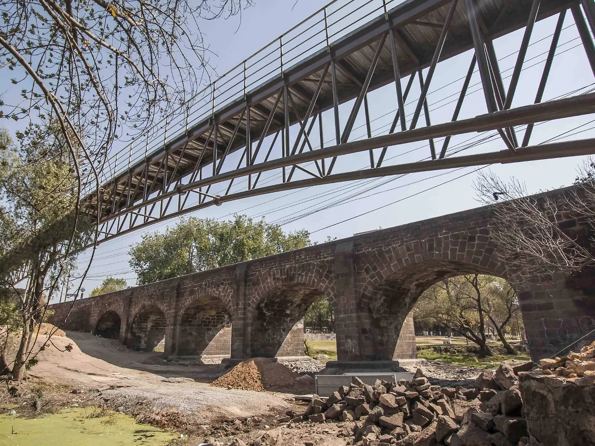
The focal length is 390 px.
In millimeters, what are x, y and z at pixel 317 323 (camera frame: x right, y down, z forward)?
(2265, 11571, 44756)

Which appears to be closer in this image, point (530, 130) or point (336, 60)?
point (530, 130)

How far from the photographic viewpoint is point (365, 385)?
705 centimetres

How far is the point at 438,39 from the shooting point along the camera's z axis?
450 cm

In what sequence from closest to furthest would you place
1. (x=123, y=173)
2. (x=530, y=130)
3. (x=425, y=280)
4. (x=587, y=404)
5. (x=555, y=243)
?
(x=587, y=404) < (x=530, y=130) < (x=555, y=243) < (x=123, y=173) < (x=425, y=280)

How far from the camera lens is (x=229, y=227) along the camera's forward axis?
120 feet

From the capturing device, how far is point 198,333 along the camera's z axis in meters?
20.0

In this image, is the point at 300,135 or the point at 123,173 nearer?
the point at 300,135

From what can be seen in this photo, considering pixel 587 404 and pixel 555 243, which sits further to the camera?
pixel 555 243

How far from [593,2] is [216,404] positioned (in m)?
8.38

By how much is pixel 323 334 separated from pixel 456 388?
30789 mm

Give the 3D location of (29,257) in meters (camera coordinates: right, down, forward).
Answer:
(-5.57, 0.72, 7.82)

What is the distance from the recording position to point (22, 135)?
3.25m

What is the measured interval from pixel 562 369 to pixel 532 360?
5708 mm

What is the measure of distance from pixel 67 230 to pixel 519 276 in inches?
400

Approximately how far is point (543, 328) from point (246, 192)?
710 centimetres

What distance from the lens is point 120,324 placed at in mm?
27554

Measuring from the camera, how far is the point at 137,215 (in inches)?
355

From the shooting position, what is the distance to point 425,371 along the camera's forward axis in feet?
46.4

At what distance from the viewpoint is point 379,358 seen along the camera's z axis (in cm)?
1200

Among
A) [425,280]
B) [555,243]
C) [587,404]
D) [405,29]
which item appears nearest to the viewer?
[587,404]

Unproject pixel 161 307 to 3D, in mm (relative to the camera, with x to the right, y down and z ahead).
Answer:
(-7254, 4522, 20327)

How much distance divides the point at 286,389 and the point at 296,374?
1487mm
